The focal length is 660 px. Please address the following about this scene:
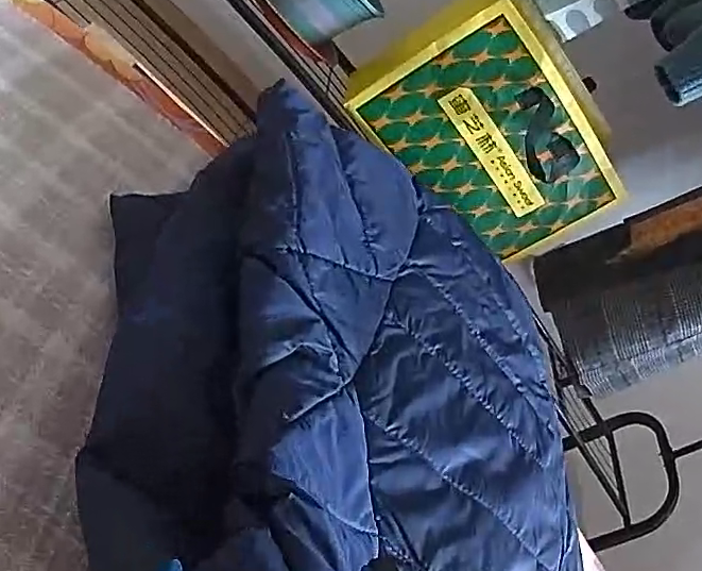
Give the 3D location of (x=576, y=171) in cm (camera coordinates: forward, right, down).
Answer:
(93.1, 33.6, -17.9)

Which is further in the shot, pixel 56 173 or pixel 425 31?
pixel 425 31

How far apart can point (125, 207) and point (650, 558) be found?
178.9 cm

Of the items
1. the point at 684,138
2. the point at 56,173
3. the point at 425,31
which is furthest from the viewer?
the point at 684,138

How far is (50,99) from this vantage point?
309mm

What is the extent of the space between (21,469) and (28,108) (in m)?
0.190

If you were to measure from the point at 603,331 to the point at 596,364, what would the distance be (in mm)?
54

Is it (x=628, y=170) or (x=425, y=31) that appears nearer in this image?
(x=425, y=31)

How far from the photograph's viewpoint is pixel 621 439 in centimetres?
166.0

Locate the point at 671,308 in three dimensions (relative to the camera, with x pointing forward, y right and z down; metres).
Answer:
(0.941, 0.505, 0.016)

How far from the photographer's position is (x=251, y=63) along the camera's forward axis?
51.46 inches

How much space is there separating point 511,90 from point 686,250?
38.9 cm

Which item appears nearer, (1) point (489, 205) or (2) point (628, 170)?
(1) point (489, 205)

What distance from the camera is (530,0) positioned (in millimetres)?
879

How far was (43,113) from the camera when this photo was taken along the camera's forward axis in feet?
0.981

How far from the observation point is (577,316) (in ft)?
3.358

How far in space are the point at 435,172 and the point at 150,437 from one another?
33.12 inches

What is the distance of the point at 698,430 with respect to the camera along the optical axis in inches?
60.62

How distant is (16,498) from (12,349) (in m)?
0.057

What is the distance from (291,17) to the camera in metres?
0.879

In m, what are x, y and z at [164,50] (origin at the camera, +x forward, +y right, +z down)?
(1.076, -0.313, -0.428)

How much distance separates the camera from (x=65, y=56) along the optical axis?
343mm

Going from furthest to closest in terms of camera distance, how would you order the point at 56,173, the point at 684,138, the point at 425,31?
1. the point at 684,138
2. the point at 425,31
3. the point at 56,173
